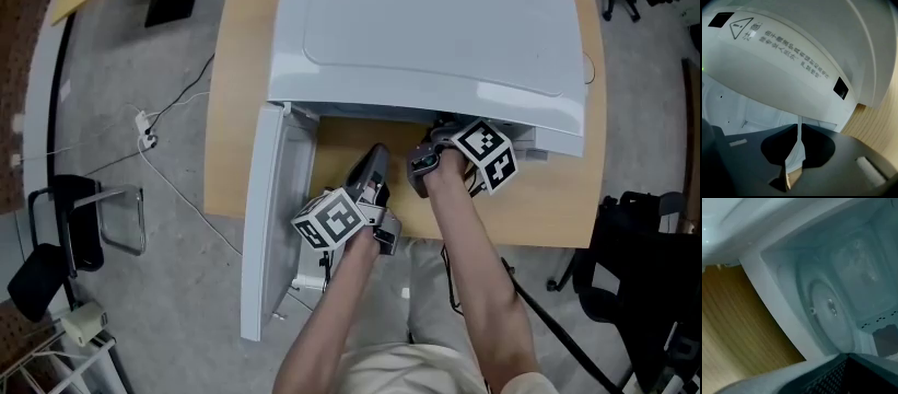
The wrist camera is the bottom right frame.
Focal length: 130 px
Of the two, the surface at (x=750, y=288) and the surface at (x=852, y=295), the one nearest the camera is the surface at (x=750, y=288).
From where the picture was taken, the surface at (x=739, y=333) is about 14.5 cm away.
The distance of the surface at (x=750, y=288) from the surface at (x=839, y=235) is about 28.3 cm.
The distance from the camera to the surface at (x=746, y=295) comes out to 17.2 cm.
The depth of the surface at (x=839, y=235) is 33.6 cm.
